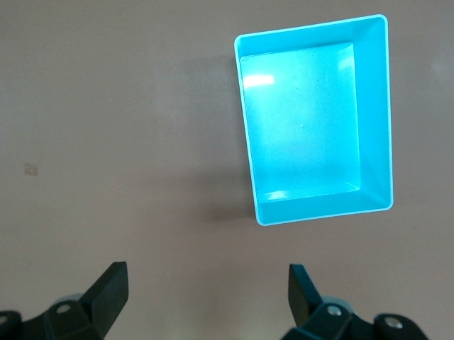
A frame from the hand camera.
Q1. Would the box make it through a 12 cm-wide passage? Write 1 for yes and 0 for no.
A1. 0

